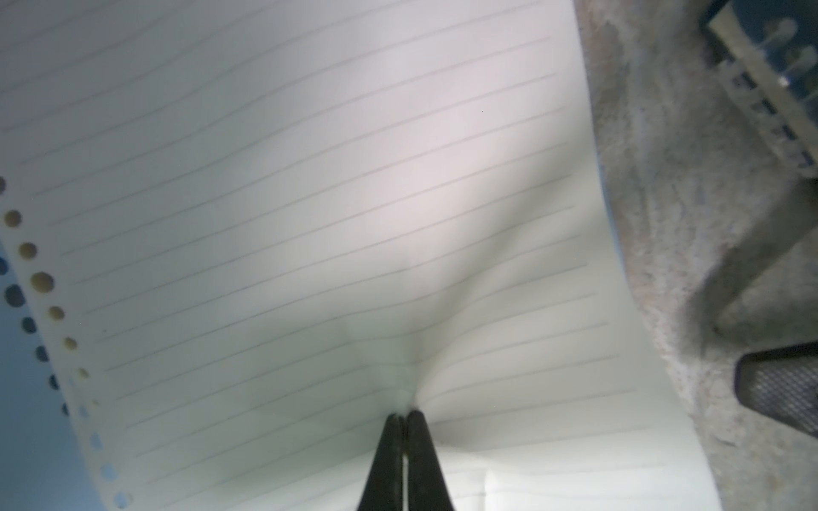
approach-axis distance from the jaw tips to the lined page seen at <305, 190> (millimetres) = 15
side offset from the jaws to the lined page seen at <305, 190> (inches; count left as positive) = +1.1
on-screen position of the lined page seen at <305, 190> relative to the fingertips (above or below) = above
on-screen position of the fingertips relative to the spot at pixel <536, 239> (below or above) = below
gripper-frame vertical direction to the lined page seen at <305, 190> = up
